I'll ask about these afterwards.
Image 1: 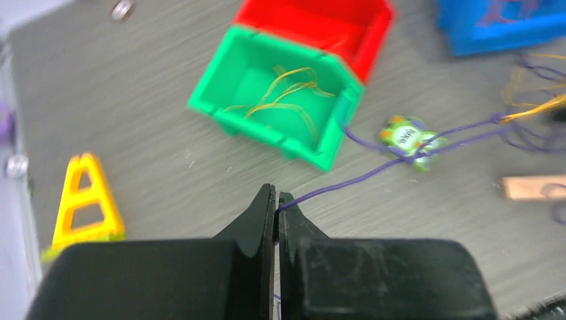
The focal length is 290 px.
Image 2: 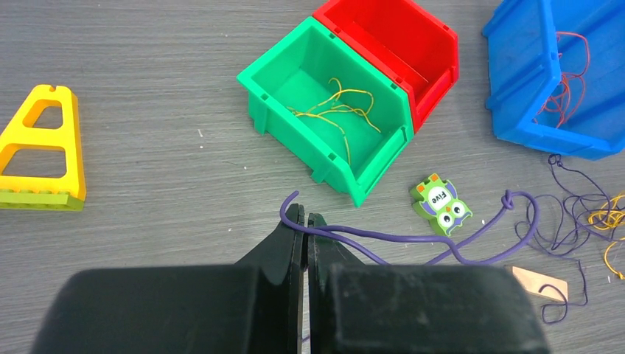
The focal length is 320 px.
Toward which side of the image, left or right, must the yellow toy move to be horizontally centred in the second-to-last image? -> right
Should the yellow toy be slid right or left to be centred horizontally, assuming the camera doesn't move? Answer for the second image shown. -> right
